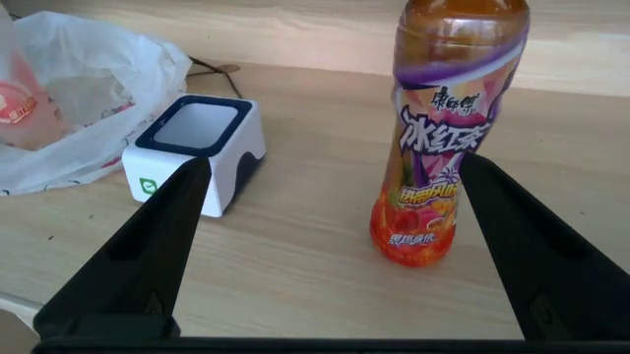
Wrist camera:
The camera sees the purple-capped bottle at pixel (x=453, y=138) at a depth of 18cm.
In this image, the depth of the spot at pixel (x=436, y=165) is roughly 19cm.
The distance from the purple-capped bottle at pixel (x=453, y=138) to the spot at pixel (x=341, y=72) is 45cm.
